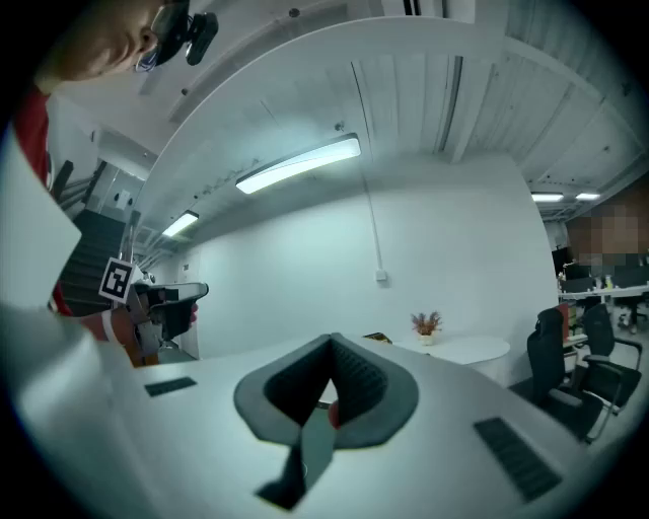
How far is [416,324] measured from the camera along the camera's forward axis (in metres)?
1.033

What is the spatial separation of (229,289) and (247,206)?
1.267 meters

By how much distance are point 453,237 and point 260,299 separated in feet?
6.969

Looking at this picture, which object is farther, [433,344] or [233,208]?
[233,208]

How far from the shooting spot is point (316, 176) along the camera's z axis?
178.6cm

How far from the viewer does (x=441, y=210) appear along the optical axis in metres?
1.230

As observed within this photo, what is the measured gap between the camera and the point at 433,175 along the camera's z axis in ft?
4.295

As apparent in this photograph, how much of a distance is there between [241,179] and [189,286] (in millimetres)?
1441

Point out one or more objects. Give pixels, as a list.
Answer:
- table (469,350)

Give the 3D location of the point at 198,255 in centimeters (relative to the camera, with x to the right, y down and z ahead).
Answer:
(-249.8, -4.7, 239.5)

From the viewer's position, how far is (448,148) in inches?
47.11

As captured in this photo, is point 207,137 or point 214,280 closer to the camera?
point 207,137

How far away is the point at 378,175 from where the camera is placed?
151.3cm

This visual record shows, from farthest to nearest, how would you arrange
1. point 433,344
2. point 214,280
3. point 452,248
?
1. point 214,280
2. point 452,248
3. point 433,344

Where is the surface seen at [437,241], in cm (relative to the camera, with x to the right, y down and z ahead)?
(97.0, -14.9, 119.7)

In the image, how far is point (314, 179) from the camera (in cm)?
178.6

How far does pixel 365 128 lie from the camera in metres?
1.151

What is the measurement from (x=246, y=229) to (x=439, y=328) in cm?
251.7
